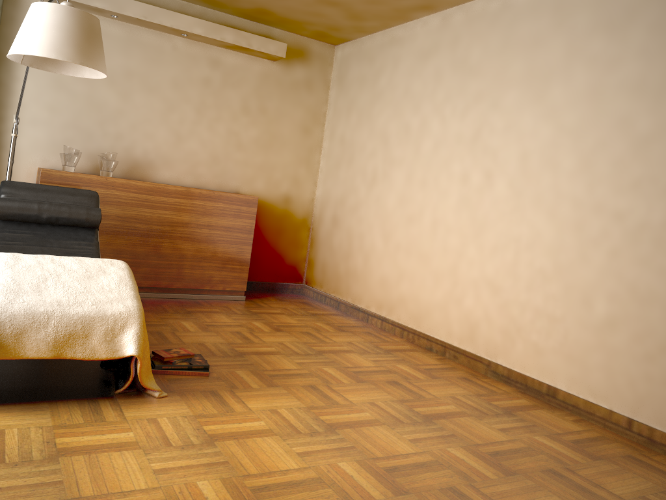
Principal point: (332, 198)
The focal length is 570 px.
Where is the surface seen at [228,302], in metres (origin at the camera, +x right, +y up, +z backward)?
(-0.86, -0.86, -4.74)

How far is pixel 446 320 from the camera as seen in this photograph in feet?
12.8

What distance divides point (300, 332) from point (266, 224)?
5.33ft

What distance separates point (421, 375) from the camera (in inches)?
131

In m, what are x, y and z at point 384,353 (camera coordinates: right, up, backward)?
(0.34, -1.01, -3.76)

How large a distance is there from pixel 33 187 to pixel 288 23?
8.63 ft

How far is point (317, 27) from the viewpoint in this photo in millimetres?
5173

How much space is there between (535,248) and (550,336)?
0.50 metres

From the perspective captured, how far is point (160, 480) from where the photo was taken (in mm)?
1789

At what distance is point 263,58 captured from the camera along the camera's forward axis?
209 inches

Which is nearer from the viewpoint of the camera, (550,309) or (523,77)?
(550,309)

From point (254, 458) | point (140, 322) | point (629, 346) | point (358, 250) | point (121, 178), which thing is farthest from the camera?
point (358, 250)

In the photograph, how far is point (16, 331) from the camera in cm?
217

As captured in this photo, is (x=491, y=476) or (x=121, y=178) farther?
(x=121, y=178)

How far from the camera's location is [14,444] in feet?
6.21

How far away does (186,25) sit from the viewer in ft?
15.5

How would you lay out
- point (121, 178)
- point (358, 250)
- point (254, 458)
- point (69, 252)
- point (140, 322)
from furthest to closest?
1. point (358, 250)
2. point (121, 178)
3. point (69, 252)
4. point (140, 322)
5. point (254, 458)

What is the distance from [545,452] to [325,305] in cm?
295

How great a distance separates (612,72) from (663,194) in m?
0.72

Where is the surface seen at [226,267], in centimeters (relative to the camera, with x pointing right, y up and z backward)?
(-89, -58, -480)

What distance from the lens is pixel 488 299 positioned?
11.8 ft

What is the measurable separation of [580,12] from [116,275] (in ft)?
9.37
